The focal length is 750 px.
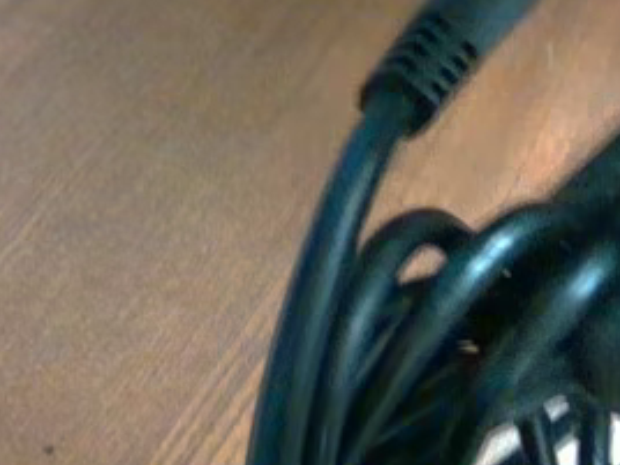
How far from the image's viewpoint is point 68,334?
0.42 m

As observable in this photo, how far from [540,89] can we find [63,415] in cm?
39.5

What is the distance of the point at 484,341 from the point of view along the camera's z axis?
10.7cm

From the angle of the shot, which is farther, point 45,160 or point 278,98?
point 278,98

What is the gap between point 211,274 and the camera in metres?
0.45

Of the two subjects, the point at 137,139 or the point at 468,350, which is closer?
the point at 468,350

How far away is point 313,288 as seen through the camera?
8.9cm

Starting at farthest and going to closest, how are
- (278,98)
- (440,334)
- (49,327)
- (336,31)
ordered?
(336,31) > (278,98) > (49,327) > (440,334)

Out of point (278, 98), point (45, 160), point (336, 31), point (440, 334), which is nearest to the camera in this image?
point (440, 334)

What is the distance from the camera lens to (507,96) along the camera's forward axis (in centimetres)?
55.0

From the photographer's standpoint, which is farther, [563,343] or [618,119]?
[618,119]

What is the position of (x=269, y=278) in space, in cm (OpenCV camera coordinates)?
(-2.4, 2.8, 44.9)

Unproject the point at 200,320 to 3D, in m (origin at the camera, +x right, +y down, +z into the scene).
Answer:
(-0.063, 0.051, 0.431)

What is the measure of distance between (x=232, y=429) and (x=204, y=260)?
11.0 cm

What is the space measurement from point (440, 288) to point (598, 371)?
29mm

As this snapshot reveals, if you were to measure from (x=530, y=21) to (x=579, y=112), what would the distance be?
0.10 m

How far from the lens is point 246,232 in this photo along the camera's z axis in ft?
1.53

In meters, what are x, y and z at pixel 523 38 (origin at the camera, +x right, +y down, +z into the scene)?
(0.163, -0.147, 0.587)

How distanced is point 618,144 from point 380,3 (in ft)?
1.72

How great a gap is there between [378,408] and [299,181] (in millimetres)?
401

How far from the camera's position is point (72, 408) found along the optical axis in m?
0.40

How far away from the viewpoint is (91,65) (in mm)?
548

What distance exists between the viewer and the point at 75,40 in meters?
0.56
